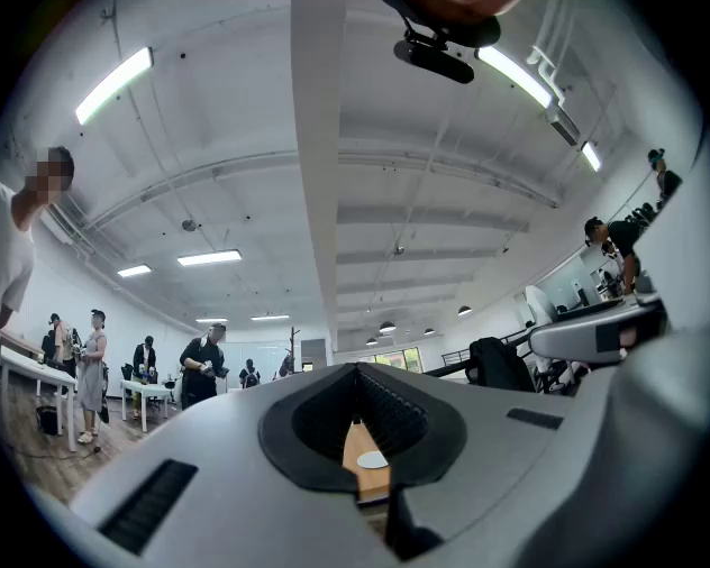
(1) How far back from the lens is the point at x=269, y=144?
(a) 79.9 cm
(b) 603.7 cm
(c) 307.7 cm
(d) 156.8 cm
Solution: (d) 156.8 cm
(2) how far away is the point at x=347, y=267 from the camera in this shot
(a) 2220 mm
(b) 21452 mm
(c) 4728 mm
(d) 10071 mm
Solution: (c) 4728 mm
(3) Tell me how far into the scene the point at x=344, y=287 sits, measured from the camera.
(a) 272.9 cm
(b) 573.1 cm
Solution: (b) 573.1 cm
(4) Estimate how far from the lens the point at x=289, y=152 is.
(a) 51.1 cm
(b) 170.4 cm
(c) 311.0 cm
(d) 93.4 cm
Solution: (b) 170.4 cm
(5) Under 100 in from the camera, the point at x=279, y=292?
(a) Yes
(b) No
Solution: (b) No
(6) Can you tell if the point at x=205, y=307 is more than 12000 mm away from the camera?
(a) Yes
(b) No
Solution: (b) No
